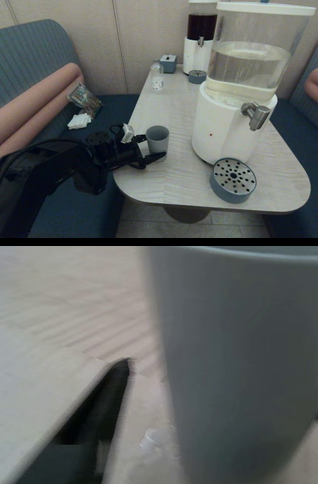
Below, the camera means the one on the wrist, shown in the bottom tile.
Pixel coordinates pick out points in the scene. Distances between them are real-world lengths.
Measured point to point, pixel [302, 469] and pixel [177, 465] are 7.0 centimeters apart.
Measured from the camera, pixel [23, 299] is 37.3 centimeters away.
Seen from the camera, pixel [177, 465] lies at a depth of 14.6 centimeters.
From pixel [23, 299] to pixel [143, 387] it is 25.8 centimeters.
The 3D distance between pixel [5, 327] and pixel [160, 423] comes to 23.3 centimeters.
